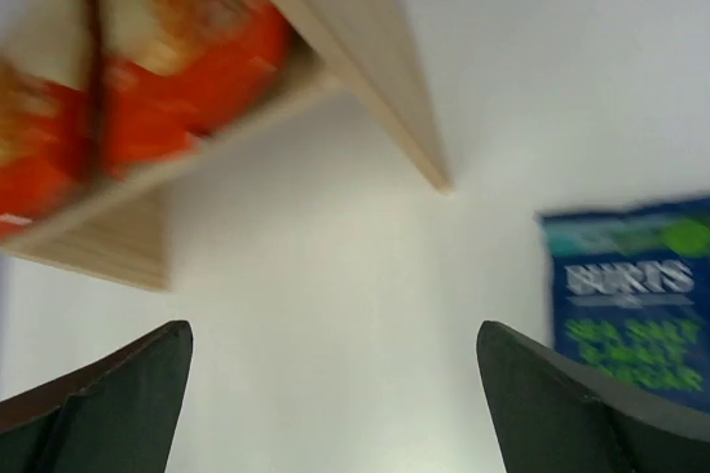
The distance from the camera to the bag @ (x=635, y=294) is 37.9 cm.
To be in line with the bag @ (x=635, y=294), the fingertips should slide 22.7 cm right.
